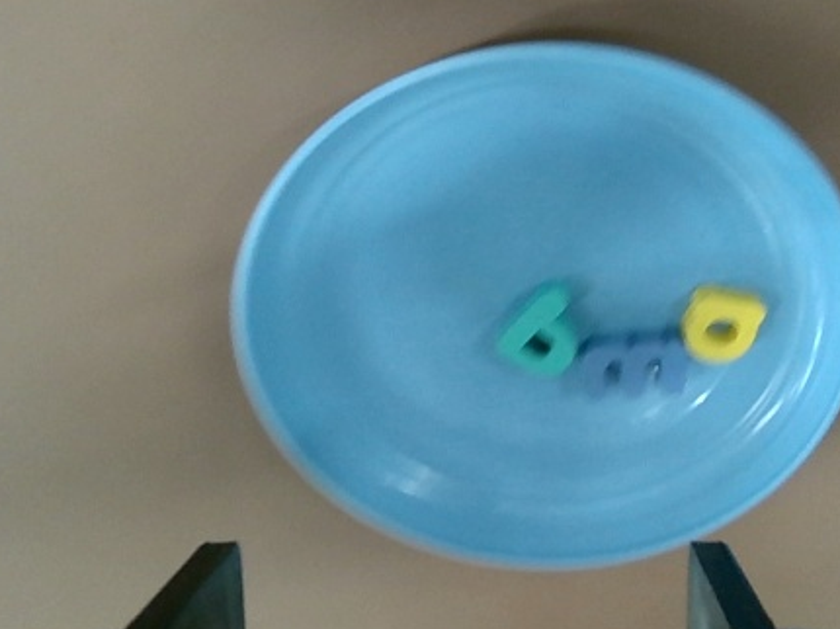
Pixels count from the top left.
Query: What distance along the pointing axis separates the jaws from the blue plate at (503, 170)? Reply in plain English.
Result: Only counting the approach direction, the blue plate is forward of the fingertip plane by 75mm.
Query: The gripper should point straight at the blue plate. How far must it move in each in-plane direction? Reply in plain English.
Result: To face the blue plate head-on, the hand should translate 6mm right and 87mm up.
